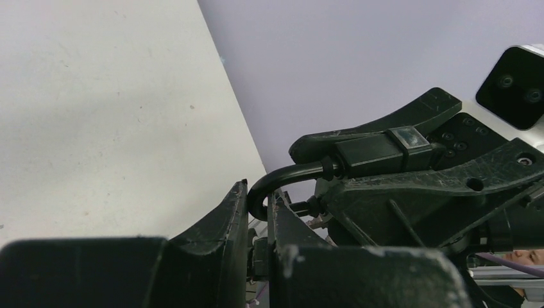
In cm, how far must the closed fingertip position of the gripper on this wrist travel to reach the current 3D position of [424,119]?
11.2

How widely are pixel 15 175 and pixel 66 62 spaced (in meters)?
0.196

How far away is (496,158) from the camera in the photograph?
0.144 metres

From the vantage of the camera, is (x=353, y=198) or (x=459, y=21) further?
(x=459, y=21)

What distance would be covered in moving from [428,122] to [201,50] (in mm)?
670

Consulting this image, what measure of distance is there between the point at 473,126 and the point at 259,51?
68.4cm

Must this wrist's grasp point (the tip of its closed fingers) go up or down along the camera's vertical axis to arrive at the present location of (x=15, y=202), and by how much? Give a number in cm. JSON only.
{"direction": "down", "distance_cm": 4.1}

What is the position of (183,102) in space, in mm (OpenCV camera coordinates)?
(-196, -123, 628)

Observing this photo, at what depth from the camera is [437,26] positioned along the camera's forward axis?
0.592 m

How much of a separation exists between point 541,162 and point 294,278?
170 millimetres

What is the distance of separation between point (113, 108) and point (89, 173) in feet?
0.416

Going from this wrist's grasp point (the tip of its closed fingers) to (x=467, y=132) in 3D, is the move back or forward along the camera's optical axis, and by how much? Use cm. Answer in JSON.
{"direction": "forward", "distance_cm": 2.3}

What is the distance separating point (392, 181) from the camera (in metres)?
0.129

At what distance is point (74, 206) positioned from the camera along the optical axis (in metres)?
0.404

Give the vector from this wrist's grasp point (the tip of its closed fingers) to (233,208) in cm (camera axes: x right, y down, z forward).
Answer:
(-0.9, 0.2, -4.6)

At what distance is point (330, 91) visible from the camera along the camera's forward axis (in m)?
0.727

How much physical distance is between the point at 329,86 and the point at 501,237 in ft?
1.883

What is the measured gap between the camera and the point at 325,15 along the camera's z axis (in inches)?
26.71

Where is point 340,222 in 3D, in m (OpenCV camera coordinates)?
(0.032, 0.030, 0.127)

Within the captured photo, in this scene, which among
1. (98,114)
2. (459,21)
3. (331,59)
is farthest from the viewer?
(331,59)

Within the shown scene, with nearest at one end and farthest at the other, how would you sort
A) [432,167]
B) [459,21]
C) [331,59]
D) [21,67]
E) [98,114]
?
[432,167], [21,67], [98,114], [459,21], [331,59]

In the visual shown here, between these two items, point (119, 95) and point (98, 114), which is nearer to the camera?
point (98, 114)

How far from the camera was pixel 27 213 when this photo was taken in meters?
0.359

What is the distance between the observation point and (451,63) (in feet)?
1.970

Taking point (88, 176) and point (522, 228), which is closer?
point (522, 228)

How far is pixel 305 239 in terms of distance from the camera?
0.077 meters

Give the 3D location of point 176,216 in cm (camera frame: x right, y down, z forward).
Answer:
(-18.4, 11.5, 54.2)
